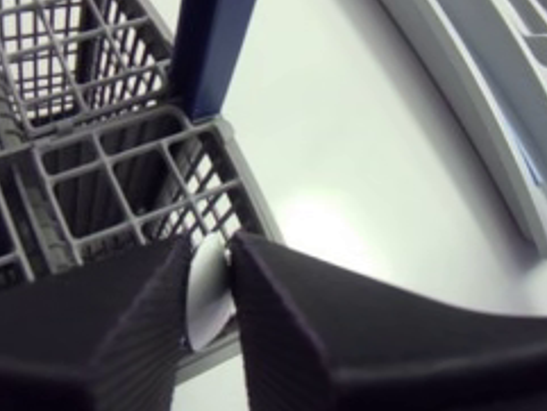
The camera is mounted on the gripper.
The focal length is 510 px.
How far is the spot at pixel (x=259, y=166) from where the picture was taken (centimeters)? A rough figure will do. About 29 cm
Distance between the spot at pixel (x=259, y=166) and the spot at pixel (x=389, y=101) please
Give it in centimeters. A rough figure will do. About 12 cm
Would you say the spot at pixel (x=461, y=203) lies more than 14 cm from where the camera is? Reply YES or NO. YES
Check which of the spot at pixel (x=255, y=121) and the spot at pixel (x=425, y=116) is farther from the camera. The spot at pixel (x=425, y=116)
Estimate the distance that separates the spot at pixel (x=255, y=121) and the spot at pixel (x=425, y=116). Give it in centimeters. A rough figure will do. About 13 cm
